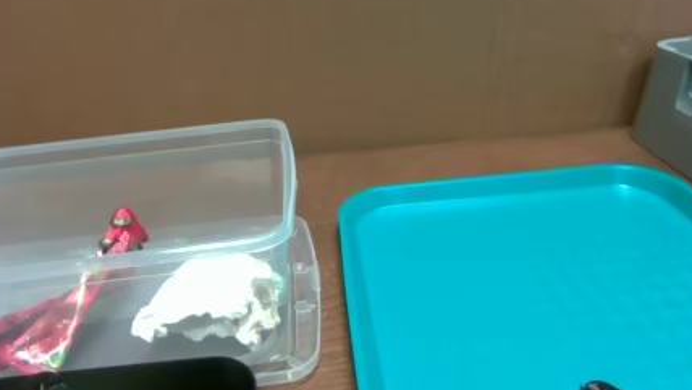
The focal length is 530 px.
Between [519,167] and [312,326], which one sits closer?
[312,326]

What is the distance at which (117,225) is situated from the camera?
380 millimetres

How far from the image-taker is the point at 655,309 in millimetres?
349

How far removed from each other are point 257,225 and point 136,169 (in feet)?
0.37

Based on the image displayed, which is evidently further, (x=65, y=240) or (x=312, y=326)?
(x=65, y=240)

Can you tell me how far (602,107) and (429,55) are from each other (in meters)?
0.22

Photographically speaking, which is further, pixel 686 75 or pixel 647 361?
pixel 686 75

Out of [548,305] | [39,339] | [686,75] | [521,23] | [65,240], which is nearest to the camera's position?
[39,339]

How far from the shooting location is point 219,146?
0.43 meters

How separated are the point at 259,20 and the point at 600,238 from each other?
15.47 inches

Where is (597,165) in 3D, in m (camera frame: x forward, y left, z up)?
(0.507, -0.237, 0.027)

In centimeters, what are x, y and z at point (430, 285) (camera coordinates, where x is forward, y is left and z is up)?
(38.9, -6.2, -6.7)

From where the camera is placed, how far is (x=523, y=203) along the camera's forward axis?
485mm

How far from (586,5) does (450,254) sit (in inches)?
13.15

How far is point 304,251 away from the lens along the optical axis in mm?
425

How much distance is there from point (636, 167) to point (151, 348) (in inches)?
17.62

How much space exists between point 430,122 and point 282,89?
0.579 feet

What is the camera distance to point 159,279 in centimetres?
27.0

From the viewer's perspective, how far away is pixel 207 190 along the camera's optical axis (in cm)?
44.6

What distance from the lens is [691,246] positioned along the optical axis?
0.41 m

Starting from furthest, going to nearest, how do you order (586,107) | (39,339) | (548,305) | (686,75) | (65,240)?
(586,107) → (686,75) → (65,240) → (548,305) → (39,339)

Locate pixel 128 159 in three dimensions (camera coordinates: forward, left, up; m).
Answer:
(0.426, 0.179, 0.029)

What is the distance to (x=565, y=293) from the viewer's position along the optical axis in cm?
37.0
